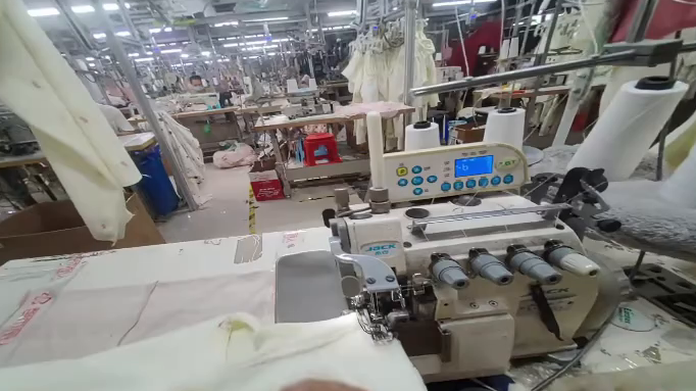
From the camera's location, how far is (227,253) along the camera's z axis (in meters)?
0.627

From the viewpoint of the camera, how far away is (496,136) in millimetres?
538

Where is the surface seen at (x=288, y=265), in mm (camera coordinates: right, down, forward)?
(-80, 122, 405)

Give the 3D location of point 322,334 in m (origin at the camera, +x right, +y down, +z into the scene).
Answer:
(-0.024, 0.168, 0.278)

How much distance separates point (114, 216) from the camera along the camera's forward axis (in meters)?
0.743

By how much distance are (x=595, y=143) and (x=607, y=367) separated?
0.373 metres

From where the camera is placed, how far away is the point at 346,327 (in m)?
0.282

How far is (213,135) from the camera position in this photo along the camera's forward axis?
3999 mm

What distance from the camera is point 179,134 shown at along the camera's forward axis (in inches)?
94.88

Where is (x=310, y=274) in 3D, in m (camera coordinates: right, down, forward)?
(-0.050, 0.138, 0.404)

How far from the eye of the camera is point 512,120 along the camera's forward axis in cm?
53.9

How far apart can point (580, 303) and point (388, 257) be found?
222mm

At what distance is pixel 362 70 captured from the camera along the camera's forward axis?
2.765m

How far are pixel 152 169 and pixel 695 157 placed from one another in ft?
9.181

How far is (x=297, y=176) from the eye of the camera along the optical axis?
3.250 m
